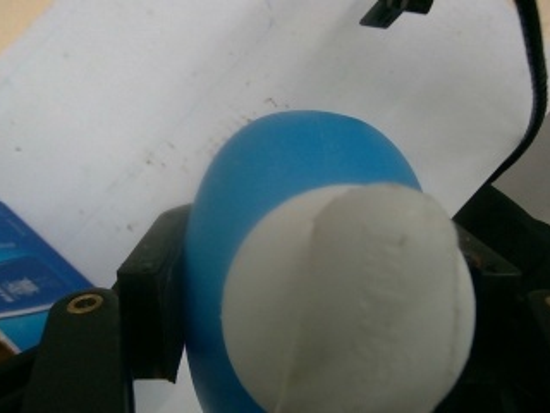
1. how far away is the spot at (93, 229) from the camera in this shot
About 0.412 m.
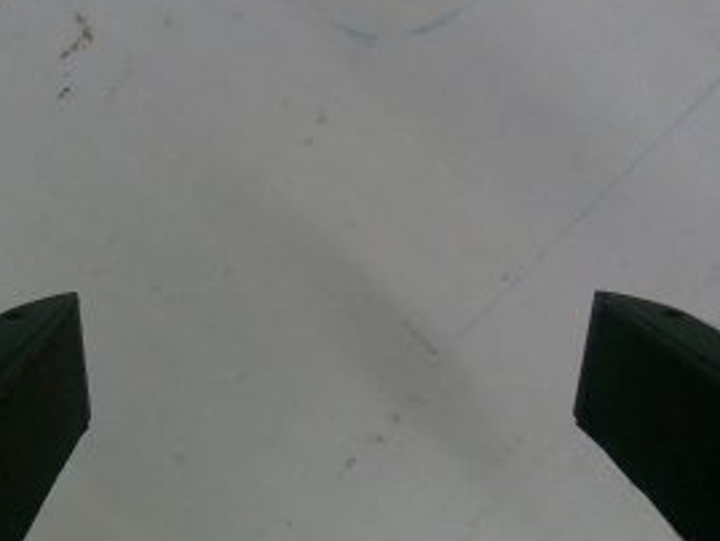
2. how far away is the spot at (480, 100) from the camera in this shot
About 0.188 m.
